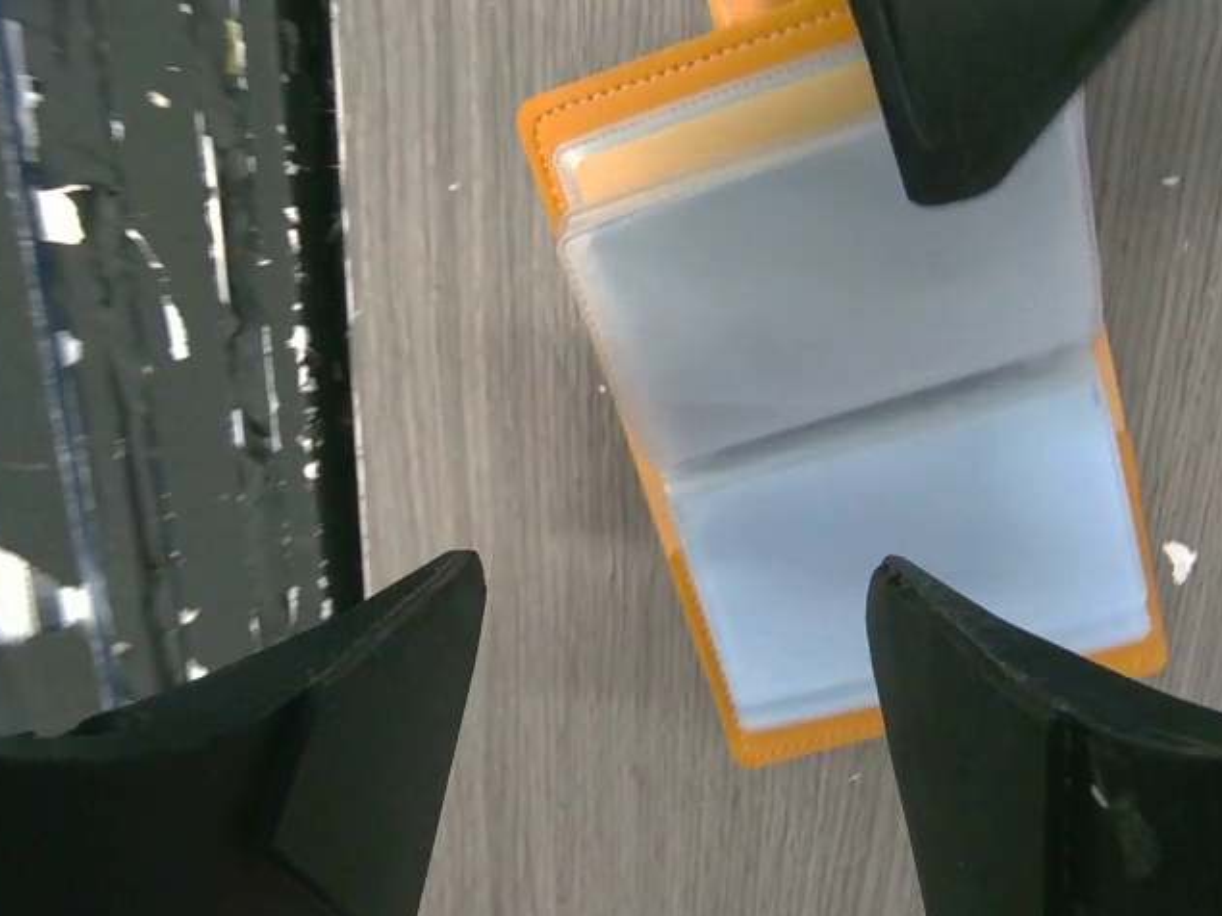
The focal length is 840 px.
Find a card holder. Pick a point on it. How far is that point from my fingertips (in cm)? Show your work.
Where the fingertips would meet: at (667, 573), depth ≈ 14.9 cm
Card holder: at (849, 341), depth ≈ 16.7 cm
Ahead = object depth - fingertip depth = 16.7 - 14.9 = 1.8 cm
Right of the fingertips ≈ 3.6 cm
Down from the fingertips ≈ -4.4 cm
Distance = √(ahead² + right² + down²) = √(1.8² + 3.6² + (-4.4)²) = 6.0 cm
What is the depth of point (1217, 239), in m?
0.169
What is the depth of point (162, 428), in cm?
19.6
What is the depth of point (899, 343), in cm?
16.7
